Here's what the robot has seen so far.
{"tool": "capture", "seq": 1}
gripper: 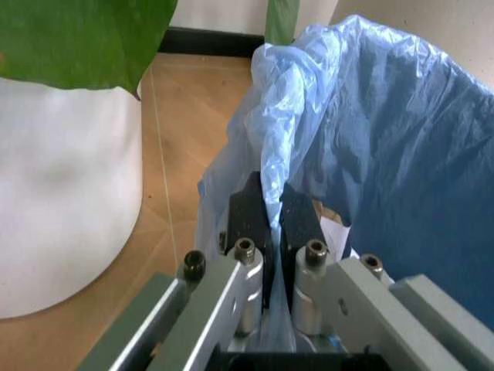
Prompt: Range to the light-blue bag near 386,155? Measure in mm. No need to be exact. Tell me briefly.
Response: 219 millimetres, roughly.

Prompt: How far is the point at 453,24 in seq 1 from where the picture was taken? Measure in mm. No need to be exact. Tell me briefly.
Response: It's roughly 368 millimetres from the lens.

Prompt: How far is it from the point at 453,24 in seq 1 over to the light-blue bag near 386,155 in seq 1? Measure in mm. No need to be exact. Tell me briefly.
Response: ~287 millimetres

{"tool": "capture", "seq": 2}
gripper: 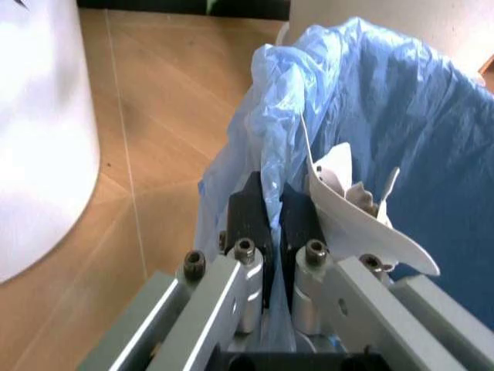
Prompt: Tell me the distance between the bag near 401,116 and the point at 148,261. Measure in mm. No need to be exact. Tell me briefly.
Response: Somewhere around 396 millimetres.

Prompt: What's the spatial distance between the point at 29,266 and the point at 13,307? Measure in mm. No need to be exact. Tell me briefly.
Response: Roughly 43 millimetres.

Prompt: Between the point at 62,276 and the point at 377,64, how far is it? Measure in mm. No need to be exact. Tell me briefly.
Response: approx 455 millimetres

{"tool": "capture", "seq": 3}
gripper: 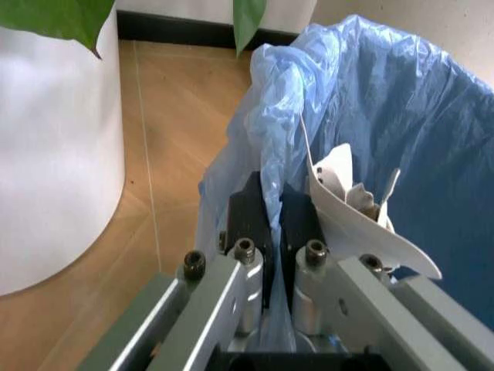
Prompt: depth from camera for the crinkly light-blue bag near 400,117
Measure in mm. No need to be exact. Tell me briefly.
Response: It's about 186 millimetres away.

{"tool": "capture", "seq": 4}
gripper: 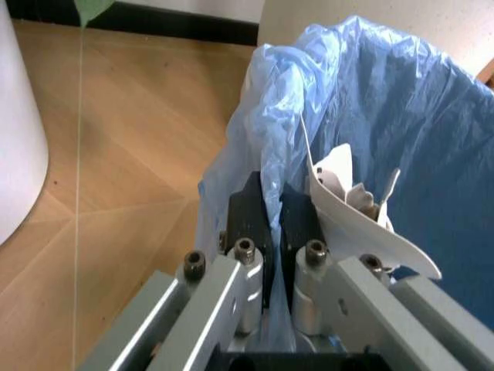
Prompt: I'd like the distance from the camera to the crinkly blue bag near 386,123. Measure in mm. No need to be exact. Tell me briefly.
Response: 191 millimetres from the camera.

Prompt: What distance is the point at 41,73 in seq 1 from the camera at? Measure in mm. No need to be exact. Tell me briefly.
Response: Estimated at 112 millimetres.

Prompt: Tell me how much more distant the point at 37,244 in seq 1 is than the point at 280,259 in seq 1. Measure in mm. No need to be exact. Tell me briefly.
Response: 191 millimetres, approximately.

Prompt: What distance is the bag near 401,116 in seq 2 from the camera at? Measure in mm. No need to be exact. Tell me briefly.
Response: Somewhere near 187 millimetres.

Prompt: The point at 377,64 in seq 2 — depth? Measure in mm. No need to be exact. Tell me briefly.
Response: It's about 165 millimetres away.

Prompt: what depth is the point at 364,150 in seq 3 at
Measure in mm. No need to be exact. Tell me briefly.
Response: Maybe 202 millimetres.

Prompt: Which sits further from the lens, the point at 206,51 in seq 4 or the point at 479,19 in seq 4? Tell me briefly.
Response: the point at 206,51 in seq 4

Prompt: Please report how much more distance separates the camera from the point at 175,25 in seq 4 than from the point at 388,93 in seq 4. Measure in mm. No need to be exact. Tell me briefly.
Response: About 576 millimetres further away.

